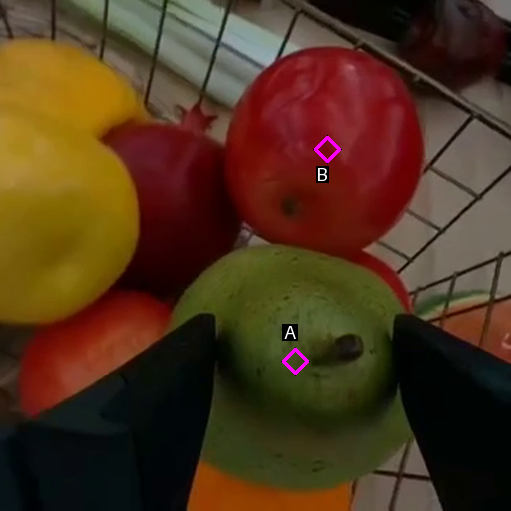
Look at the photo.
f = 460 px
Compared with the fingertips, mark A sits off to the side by 0.005 m to the left.
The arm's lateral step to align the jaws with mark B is 0.009 m to the right.
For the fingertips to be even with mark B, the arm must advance 0.065 m.
